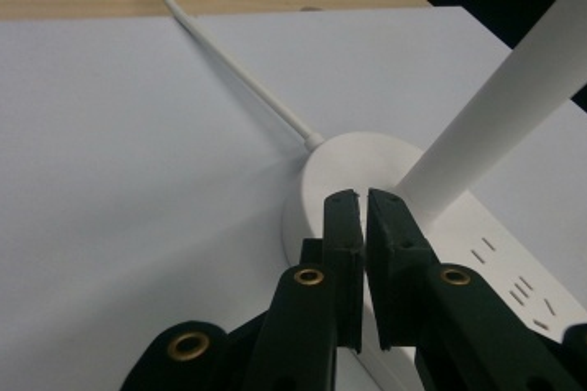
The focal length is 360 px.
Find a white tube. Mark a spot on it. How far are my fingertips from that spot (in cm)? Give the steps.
Where the fingertips would meet: at (359, 221), depth ≈ 11.4 cm
White tube: at (584, 32), depth ≈ 9.0 cm
Forward = object depth - fingertip depth = 9.0 - 11.4 = -2.4 cm
Right of the fingertips ≈ 5.5 cm
Down from the fingertips ≈ -5.0 cm
Straight-line distance = √(forward² + right² + down²) = √((-2.4)² + 5.5² + (-5.0)²) = 7.8 cm
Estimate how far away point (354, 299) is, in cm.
7.6
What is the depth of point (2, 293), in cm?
11.4
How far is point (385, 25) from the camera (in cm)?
34.8
